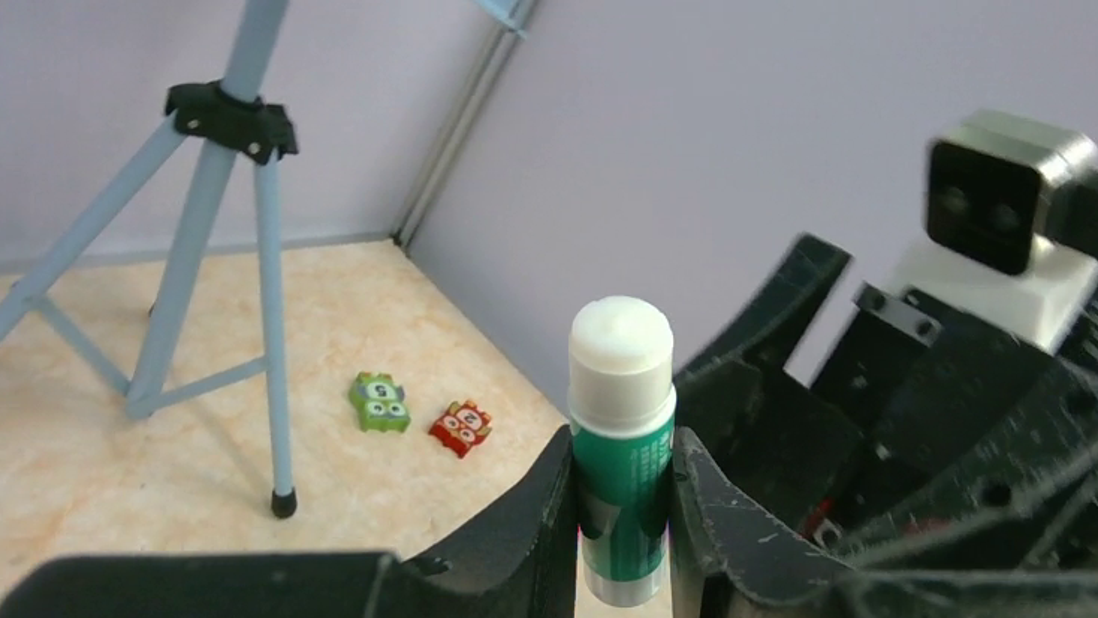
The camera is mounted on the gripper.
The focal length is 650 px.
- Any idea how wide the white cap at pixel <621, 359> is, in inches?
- About 0.7 in.
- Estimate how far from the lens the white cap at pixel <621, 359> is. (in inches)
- About 4.1 in.
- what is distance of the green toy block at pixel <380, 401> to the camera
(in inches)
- About 26.8 in.
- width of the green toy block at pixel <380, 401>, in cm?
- About 5.4 cm.
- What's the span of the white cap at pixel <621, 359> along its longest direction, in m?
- About 0.024 m.
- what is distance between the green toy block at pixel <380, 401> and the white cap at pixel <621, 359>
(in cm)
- About 63.4 cm.
